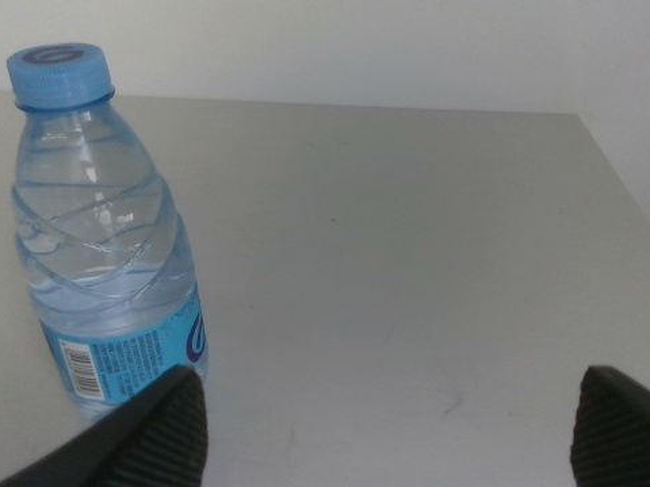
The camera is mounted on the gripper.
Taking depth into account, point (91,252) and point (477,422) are 18 cm apart.
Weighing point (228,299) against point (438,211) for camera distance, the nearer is point (228,299).
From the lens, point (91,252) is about 23 cm away.
